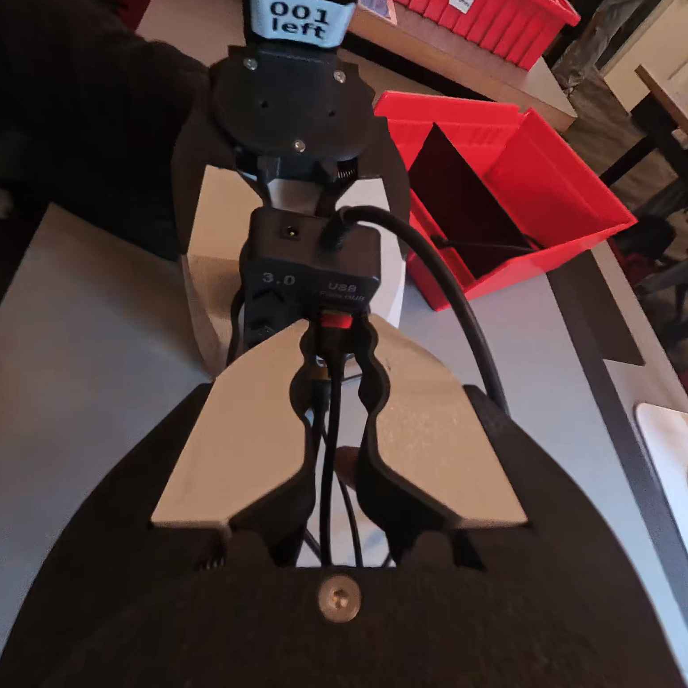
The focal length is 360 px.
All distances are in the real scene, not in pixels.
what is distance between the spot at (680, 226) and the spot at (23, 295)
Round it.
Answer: Looks like 157 inches.
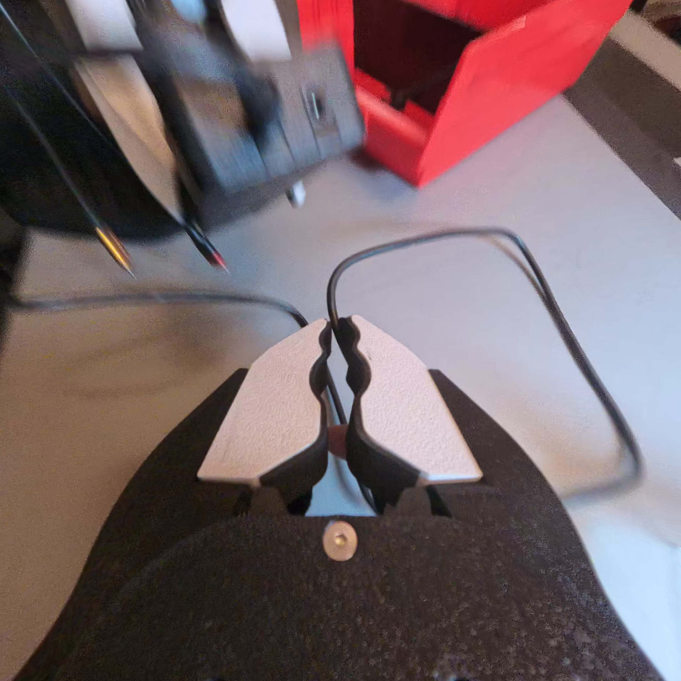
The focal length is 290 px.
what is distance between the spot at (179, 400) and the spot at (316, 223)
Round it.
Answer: Looks like 7 inches.
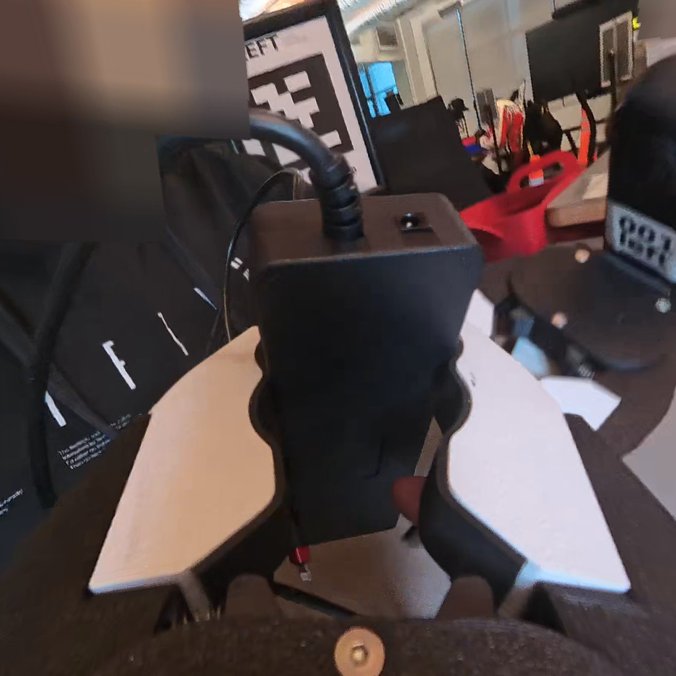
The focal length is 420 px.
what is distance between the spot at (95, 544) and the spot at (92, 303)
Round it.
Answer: Looks like 10 inches.
